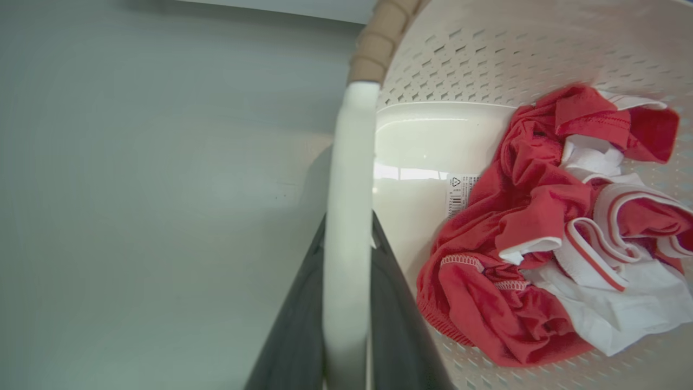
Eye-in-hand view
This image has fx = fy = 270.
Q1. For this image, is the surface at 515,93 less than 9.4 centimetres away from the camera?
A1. nope

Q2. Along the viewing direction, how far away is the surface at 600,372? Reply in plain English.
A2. The depth is 18 centimetres.

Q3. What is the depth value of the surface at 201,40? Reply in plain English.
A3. I'd say 19 centimetres.

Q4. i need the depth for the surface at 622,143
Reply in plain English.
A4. That's 18 centimetres.

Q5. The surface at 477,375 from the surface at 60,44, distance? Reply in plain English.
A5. Somewhere around 37 centimetres.

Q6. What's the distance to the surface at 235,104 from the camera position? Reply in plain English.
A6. 20 centimetres or so.

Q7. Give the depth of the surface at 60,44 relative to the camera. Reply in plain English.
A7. About 17 centimetres from the camera.

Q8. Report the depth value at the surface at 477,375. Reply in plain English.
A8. Approximately 18 centimetres.

